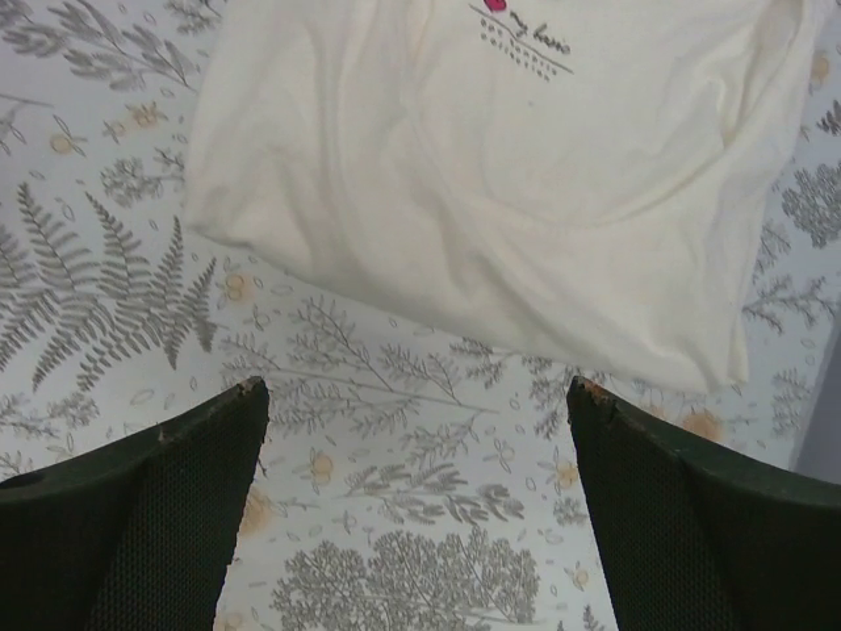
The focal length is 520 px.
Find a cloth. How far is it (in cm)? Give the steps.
Pixel: (539, 178)
Edges: (209, 68), (764, 197)
Size in the image = √((764 − 209)² + (197 − 68)²) = 570 px
Real size ≈ 30.6 cm
Depth = focal length × real size ÷ size in the image = 520 × 30.6 ÷ 570 = 27.9 cm
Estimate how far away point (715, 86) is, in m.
0.291
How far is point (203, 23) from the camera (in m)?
0.261
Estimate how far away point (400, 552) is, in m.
0.294
